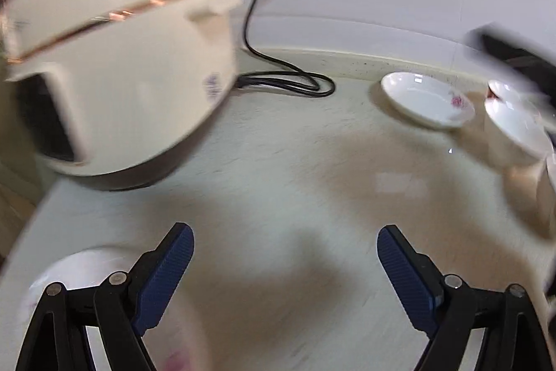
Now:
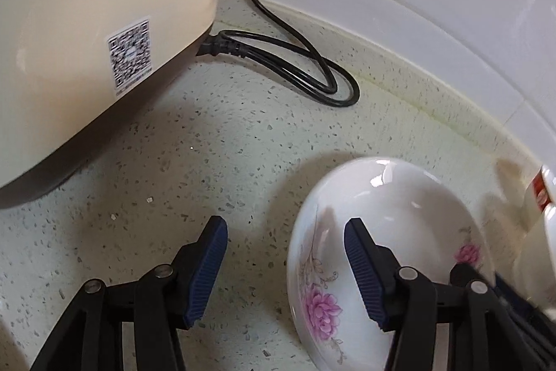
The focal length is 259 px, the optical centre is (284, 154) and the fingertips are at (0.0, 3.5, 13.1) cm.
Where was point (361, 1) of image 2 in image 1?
[316, 27]
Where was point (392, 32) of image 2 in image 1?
[343, 39]
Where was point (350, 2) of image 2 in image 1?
[310, 30]
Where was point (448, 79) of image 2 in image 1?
[393, 55]
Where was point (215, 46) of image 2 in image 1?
[241, 83]
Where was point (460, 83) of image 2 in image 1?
[403, 53]
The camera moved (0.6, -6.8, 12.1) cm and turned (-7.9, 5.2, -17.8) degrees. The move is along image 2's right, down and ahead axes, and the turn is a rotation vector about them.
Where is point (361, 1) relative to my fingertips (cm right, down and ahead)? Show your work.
Match in image 1: (316, 27)
Lens distortion: too large to triangulate
Estimated depth ≈ 21.9 cm
Right of the camera ≈ 7.7 cm
Down from the camera ≈ -15.4 cm
From the fingertips = (right, down, depth) - fingertips = (7.7, -15.4, 21.9) - (0.0, 3.5, 13.1) = (7.7, -18.9, 8.8) cm
Between the fingers? no
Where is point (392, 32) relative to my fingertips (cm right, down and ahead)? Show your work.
Match in image 1: (343, 39)
Lens distortion: too large to triangulate
Estimated depth ≈ 23.1 cm
Right of the camera ≈ 11.3 cm
Down from the camera ≈ -12.7 cm
From the fingertips = (right, down, depth) - fingertips = (11.3, -12.7, 23.1) - (0.0, 3.5, 13.1) = (11.3, -16.2, 10.0) cm
Between the fingers? no
